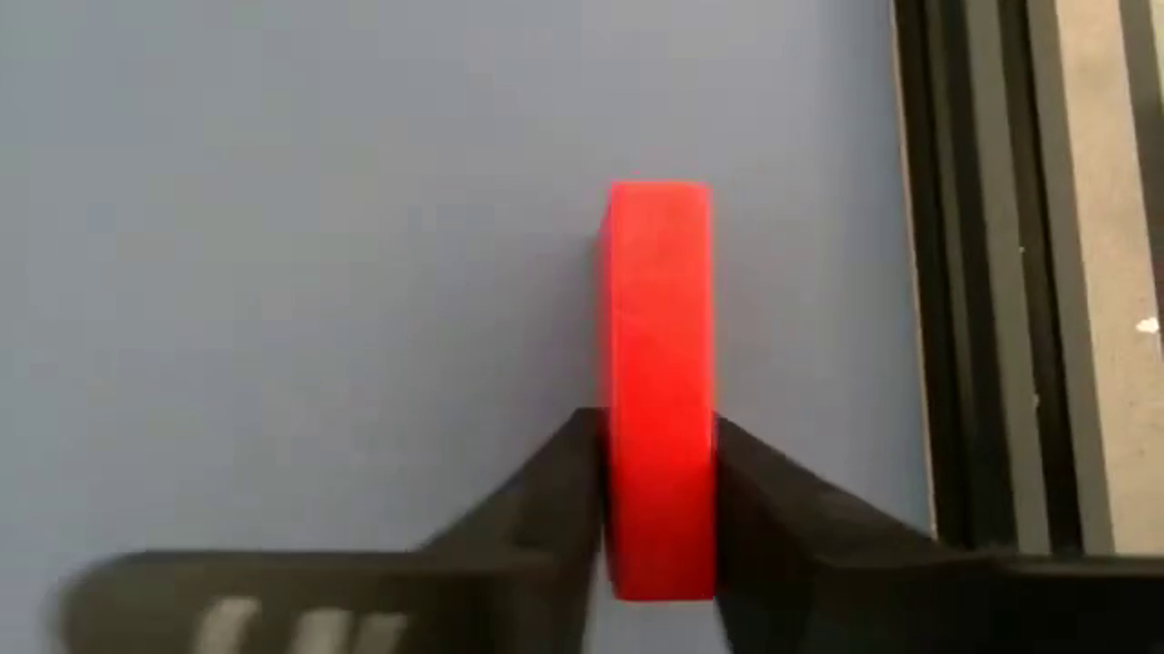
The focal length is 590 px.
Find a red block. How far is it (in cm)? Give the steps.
Position in the image: (657, 327)
Edges: (656, 181), (664, 599)
Size in the image = √((664 − 656)² + (599 − 181)²) = 418 px
Real size ≈ 5.8 cm
Distance from the camera = focal length × real size / size in the image = 590 × 5.8 / 418 = 8.2 cm
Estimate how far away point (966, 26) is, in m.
0.107
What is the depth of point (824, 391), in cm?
10.5
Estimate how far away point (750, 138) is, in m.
0.108
